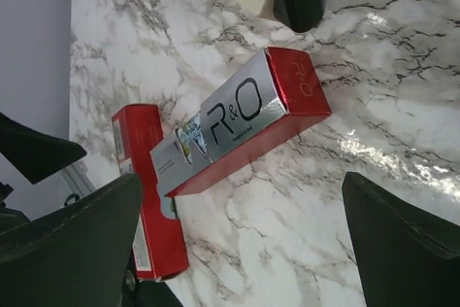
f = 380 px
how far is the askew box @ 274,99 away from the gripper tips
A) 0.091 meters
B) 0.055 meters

A)

